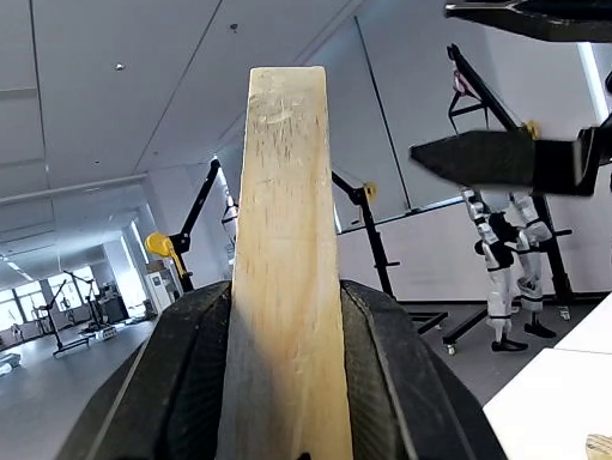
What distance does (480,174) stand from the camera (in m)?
0.178

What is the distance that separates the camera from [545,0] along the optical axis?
0.404ft

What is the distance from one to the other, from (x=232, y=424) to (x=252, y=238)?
0.147ft

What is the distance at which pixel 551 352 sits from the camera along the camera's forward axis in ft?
2.162

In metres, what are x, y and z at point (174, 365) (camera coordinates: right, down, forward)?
(-0.022, 0.023, 0.058)

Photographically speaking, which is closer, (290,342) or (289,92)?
(290,342)

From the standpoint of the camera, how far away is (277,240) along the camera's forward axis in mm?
96

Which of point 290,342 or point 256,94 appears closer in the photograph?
point 290,342

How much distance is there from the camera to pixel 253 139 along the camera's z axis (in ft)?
0.382

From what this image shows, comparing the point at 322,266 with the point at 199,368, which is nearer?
the point at 199,368

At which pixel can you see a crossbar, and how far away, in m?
(288, 248), 0.094 m

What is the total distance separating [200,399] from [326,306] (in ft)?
0.114

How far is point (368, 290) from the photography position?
0.086 m

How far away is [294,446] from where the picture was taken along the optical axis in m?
0.068

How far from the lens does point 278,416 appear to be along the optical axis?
0.071 m

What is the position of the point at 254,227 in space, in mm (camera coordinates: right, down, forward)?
(-14, -1, 98)

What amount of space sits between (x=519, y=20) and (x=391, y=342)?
4.95 inches
